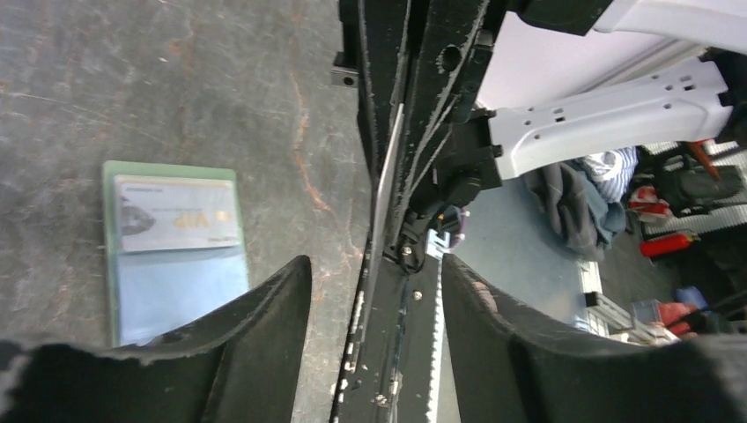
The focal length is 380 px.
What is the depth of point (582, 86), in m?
0.666
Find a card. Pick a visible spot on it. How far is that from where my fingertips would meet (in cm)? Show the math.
Where the fingertips would meet: at (374, 260), depth ~ 14.9 cm
Card: at (177, 213), depth ~ 31.4 cm
Forward = object depth - fingertip depth = 31.4 - 14.9 = 16.5 cm
Right of the fingertips ~ -16.5 cm
Down from the fingertips ~ -1.8 cm
Distance = sqrt(forward**2 + right**2 + down**2) = sqrt(16.5**2 + (-16.5)**2 + (-1.8)**2) = 23.4 cm
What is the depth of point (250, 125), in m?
0.400
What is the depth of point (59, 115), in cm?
29.2
